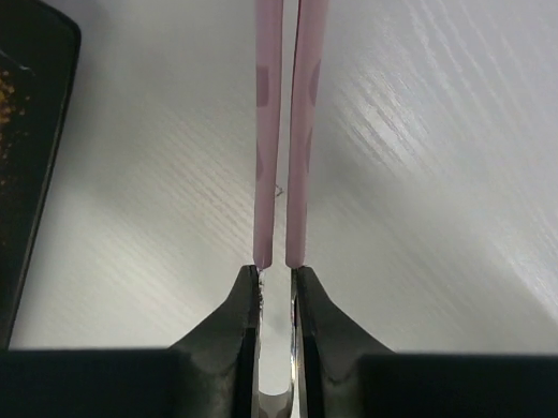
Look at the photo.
Work out how much farther the surface at (92, 244) lies from the camera than the surface at (287, 58) does. Use a full sentence.

From the camera, the surface at (92, 244) is more distant than the surface at (287, 58) by 36 millimetres.

How far off is the surface at (201, 144) from the surface at (204, 242)? Use a full sentence.

The surface at (204, 242) and the surface at (201, 144) sit about 43 millimetres from each other.

Report the depth value at the surface at (201, 144). Use a full sentence.

The range from the camera to the surface at (201, 144) is 158 millimetres.

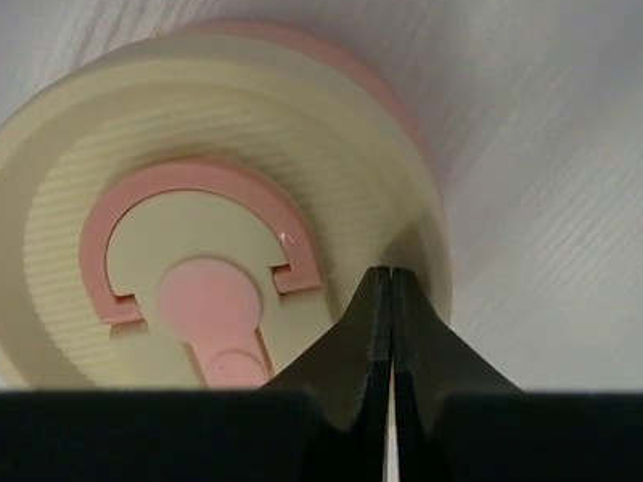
Work out how much farther the surface at (494, 304) lies from the camera than the surface at (386, 73) does. Use a full sentence.

From the camera, the surface at (494, 304) is more distant than the surface at (386, 73) by 33 millimetres.

How far off is the surface at (307, 29) from the surface at (378, 265)? Use a full sentence.

The surface at (378, 265) and the surface at (307, 29) sit about 78 millimetres from each other.

Report the depth value at the surface at (283, 2). Use a full sentence.

The range from the camera to the surface at (283, 2) is 180 millimetres.

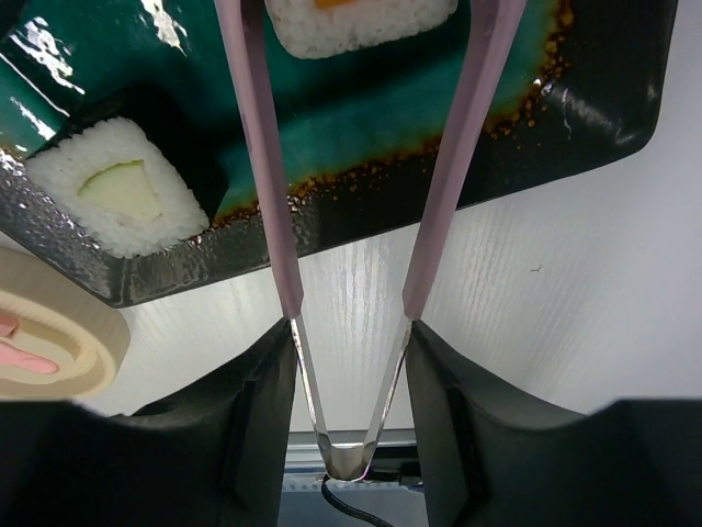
Work out how much farther the surface at (582, 376) lies from the camera than the surface at (111, 277) does. Use a full sentence.

From the camera, the surface at (582, 376) is more distant than the surface at (111, 277) by 117 millimetres.

How far off is the surface at (575, 101) from the surface at (111, 277)? Use a full sentence.

The surface at (111, 277) and the surface at (575, 101) sit about 172 millimetres from each other.

Report the depth value at the surface at (601, 22). Use a full sentence.

The range from the camera to the surface at (601, 22) is 104 millimetres.

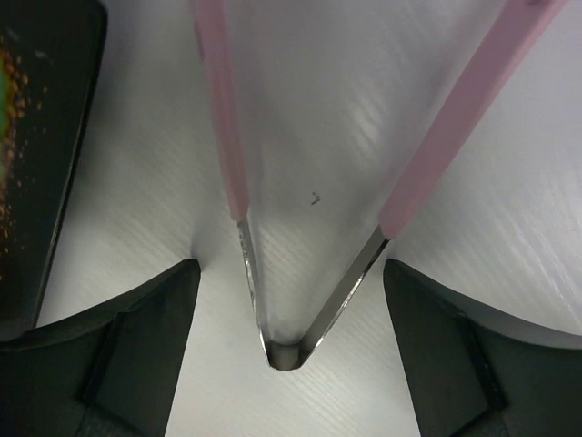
Work out how much farther the surface at (450, 256) lies from the camera than the surface at (271, 116) does. Use a full sentence.

From the camera, the surface at (450, 256) is more distant than the surface at (271, 116) by 27 millimetres.

How far off is the surface at (406, 225) from the surface at (119, 82)? Use a full sentence.

The surface at (119, 82) and the surface at (406, 225) sit about 114 millimetres from each other.

Report the depth value at the surface at (406, 176). Use a full sentence.

The range from the camera to the surface at (406, 176) is 129 millimetres.

